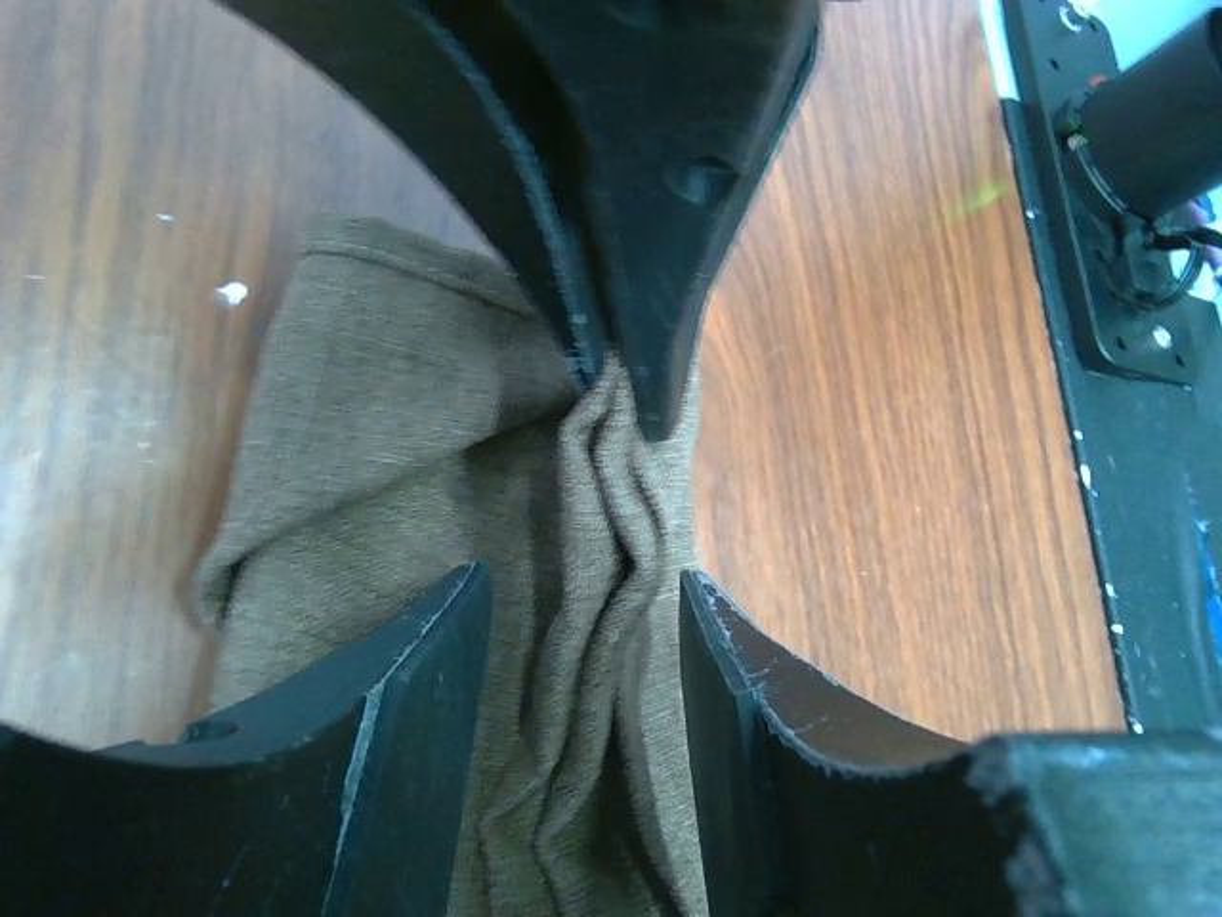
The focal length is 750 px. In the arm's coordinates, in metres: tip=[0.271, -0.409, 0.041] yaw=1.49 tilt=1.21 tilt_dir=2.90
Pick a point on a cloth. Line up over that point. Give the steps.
Cloth: pixel (422, 440)
Going straight down, the gripper lands at: (579, 588)
Offset right in the picture ≈ -0.032 m
Offset up in the picture ≈ 0.028 m
Picture right, in the arm's axes = (cos(yaw), sin(yaw)) = (cos(1.49), sin(1.49)) = (0.081, 0.997)
Picture up, in the arm's axes = (-sin(yaw), cos(yaw)) = (-0.997, 0.081)
Move = offset right × picture right + offset up × picture up = -0.032 × (0.081, 0.997) + 0.028 × (-0.997, 0.081) = (-0.031, -0.030) m
Target = tip + move = (0.271, -0.409) + (-0.031, -0.030) = (0.240, -0.439) m
Distance to move = √((-0.031)² + (-0.030)²) = 0.043 m
Lined up to begin with (within 0.02 m)? 0.043 ≥ 0.02, so no
